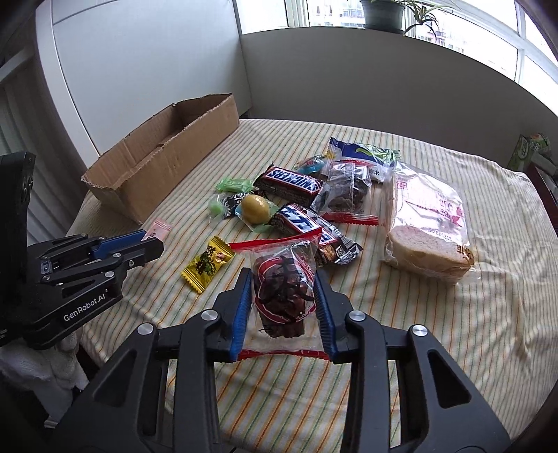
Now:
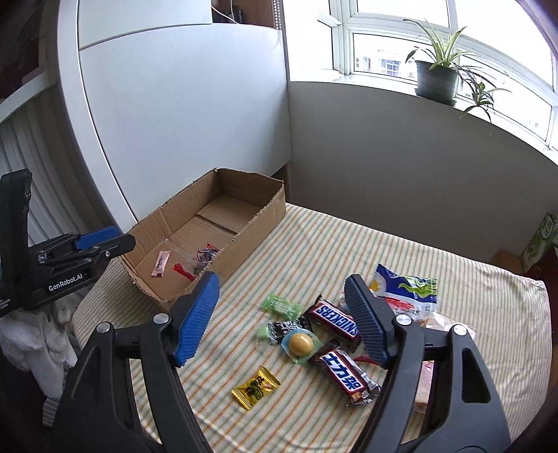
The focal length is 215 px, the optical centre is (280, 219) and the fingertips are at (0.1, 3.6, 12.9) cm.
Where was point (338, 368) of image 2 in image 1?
[298, 220]
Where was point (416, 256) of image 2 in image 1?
[374, 138]
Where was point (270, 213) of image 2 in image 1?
[221, 116]
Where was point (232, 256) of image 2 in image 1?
[184, 149]
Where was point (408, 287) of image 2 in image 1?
[366, 152]
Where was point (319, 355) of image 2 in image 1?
[276, 213]
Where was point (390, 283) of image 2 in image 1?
[346, 149]
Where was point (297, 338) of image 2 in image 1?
[250, 199]
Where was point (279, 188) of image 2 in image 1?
[227, 96]
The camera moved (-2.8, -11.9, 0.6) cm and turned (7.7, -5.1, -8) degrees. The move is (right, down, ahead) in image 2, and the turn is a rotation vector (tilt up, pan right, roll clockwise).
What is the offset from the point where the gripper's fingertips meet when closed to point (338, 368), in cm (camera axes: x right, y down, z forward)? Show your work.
Match in image 1: (298, 220)
Lens distortion: too large to triangulate
Estimated depth ~ 16.7 cm
Right of the camera ~ 5.7 cm
Down from the camera ~ 14.5 cm
Offset = (right, down, depth) - fingertips = (5.7, 14.5, 16.7) - (0.1, 3.6, 12.9) = (5.6, 10.9, 3.8) cm
Between the fingers? no
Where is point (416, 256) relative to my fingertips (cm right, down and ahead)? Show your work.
Match in image 1: (374, 138)
Lens distortion: too large to triangulate
Estimated depth ~ 27.8 cm
Right of the camera ~ 20.9 cm
Down from the camera ~ 5.7 cm
Offset = (right, down, depth) - fingertips = (20.9, 5.7, 27.8) - (0.1, 3.6, 12.9) = (20.8, 2.1, 14.9) cm
Between the fingers? no
